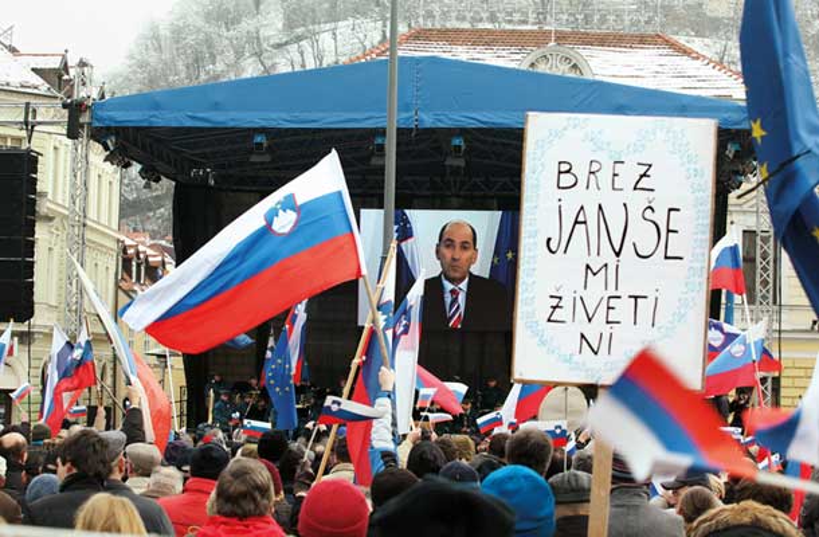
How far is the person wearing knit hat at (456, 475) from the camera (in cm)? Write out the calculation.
Edges: (439, 471), (479, 481)
Real size ≈ 17.3 cm
Apparent size = √((479 − 439)² + (481 − 471)²) = 41 px
Focal length ≈ 1630 px
Distance from the camera = focal length × real size / apparent size = 1630 × 17.3 / 41 = 687.8 cm
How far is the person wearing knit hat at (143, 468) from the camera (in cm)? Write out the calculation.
Edges: (142, 442), (142, 493)
Real size ≈ 25.7 cm
Apparent size = 493 − 442 = 51 px
Distance from the camera = focal length × real size / apparent size = 1630 × 25.7 / 51 = 821.4 cm
